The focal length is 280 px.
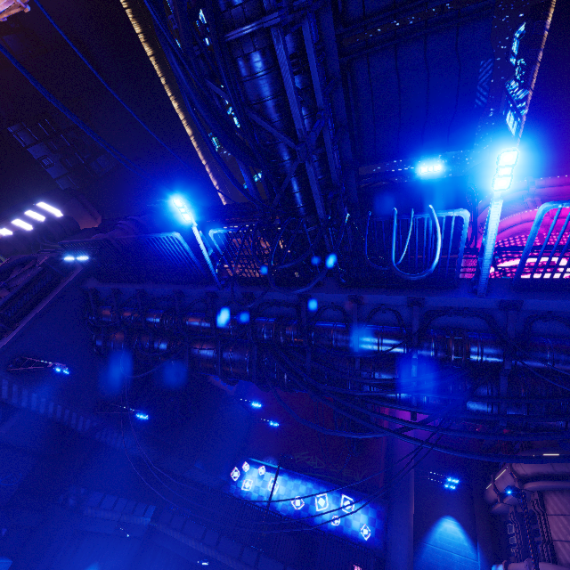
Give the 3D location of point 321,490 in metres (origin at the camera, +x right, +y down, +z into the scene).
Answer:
(2.77, 15.36, 21.33)

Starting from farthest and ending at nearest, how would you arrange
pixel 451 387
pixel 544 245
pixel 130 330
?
1. pixel 130 330
2. pixel 451 387
3. pixel 544 245

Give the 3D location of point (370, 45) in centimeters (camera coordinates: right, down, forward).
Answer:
(273, -768, 916)

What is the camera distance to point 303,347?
9680 millimetres

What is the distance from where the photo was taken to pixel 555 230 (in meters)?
22.6

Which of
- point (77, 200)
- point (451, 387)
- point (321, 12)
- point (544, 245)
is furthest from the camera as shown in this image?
point (77, 200)

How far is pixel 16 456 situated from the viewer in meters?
11.9

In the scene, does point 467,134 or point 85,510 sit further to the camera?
point 85,510

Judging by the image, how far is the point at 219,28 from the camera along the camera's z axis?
222 inches

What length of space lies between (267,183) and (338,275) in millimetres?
3992

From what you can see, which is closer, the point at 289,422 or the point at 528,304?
the point at 528,304

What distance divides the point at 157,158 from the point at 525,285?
91.1 meters

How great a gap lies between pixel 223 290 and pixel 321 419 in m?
20.5

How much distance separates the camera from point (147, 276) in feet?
36.2

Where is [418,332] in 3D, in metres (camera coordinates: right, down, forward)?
(3.39, 1.21, 7.27)

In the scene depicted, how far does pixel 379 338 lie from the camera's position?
7.93 meters

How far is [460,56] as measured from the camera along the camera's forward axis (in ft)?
28.7

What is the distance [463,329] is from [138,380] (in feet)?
57.7

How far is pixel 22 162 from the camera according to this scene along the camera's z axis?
70.0 m

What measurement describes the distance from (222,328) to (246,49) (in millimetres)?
7817

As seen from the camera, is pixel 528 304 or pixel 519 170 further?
pixel 519 170

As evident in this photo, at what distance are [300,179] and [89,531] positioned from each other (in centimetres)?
1894

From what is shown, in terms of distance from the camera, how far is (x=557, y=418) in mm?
6453
